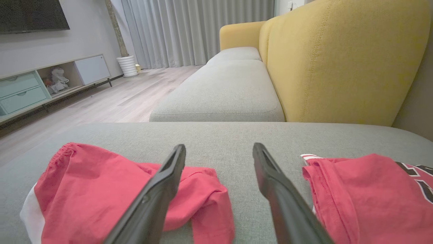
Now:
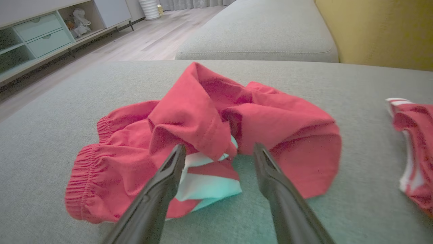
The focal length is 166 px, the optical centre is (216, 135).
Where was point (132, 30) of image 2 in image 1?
[110, 86]
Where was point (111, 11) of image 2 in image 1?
[90, 70]
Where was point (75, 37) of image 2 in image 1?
[52, 93]
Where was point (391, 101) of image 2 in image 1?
[303, 157]
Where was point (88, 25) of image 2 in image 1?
[66, 83]
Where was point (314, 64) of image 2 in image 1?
[257, 125]
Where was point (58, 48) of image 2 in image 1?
[32, 104]
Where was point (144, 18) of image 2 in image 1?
[122, 75]
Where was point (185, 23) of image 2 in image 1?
[161, 80]
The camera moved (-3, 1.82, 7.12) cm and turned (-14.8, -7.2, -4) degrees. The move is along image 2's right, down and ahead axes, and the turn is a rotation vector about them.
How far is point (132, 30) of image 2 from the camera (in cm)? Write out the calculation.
Same point in image 1: (110, 86)
Lens distortion: small
With the camera's turn undone = (110, 86) rotated by (14.8, 7.2, 4) degrees = (132, 33)
Disparity in y = 33 - 30 = 3 px, too small to triangulate
Depth ≈ 257.1 cm
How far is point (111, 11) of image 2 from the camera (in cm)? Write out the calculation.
Same point in image 1: (90, 70)
Lens distortion: too large to triangulate
Depth ≈ 213.6 cm
